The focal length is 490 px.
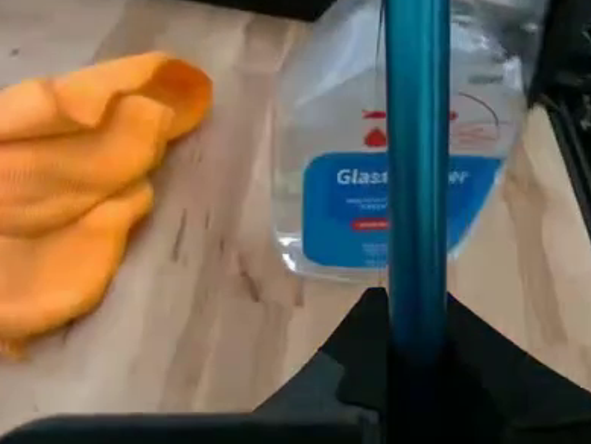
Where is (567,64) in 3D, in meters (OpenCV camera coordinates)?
(0.251, -0.146, 0.425)

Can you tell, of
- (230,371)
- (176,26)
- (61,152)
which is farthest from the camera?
(176,26)

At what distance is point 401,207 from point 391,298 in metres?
0.015

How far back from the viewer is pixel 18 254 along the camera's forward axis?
24.9 centimetres

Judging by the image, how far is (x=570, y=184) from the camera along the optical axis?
1.081 ft

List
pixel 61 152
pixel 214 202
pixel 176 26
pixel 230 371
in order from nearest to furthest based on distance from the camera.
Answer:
pixel 230 371, pixel 61 152, pixel 214 202, pixel 176 26

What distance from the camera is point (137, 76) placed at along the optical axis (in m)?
0.293

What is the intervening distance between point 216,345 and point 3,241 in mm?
110

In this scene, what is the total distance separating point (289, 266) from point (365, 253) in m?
0.050

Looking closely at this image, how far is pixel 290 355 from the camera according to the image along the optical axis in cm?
24.0

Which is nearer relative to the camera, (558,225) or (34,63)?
(558,225)

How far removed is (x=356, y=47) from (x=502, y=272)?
0.168 meters

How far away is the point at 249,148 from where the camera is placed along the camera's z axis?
33.1 cm

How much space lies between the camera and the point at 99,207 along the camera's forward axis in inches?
10.72

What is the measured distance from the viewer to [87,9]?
41.9cm

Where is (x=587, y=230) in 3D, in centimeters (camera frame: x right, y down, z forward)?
(19.3, 0.5, 30.2)

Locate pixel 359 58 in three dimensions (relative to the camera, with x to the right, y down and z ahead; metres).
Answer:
(0.024, -0.059, 0.178)

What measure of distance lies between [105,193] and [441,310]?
23.4 cm

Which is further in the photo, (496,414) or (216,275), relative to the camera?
(216,275)

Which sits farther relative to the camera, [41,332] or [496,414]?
[41,332]

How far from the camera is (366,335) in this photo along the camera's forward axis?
7.9 cm

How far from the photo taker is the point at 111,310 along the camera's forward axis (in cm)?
25.1

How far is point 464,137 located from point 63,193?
19.8 centimetres
